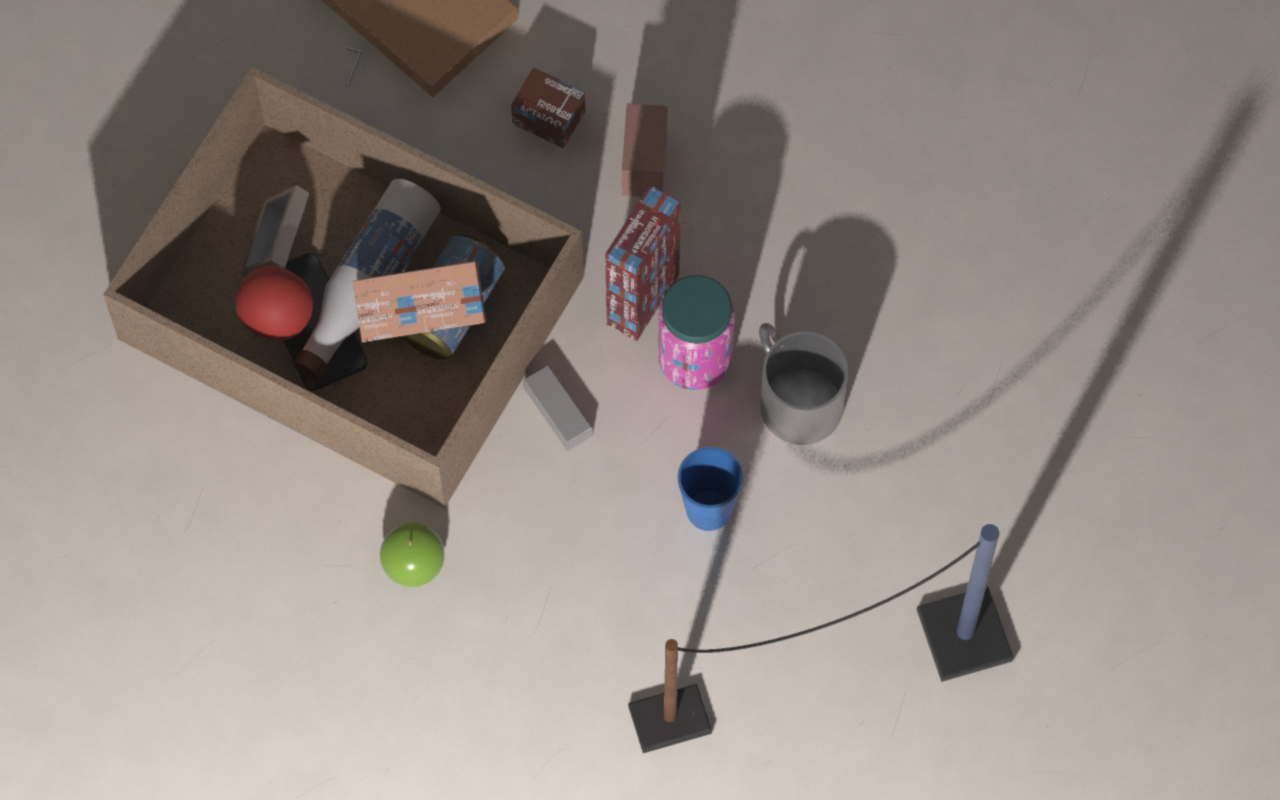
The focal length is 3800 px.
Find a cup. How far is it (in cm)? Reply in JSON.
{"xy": [709, 486], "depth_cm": 396.6}
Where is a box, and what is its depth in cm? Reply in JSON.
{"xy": [644, 148], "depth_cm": 405.6}
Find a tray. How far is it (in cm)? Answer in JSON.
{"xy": [275, 230], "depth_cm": 405.1}
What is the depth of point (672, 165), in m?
4.119
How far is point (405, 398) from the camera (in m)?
4.014
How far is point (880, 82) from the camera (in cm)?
415.6
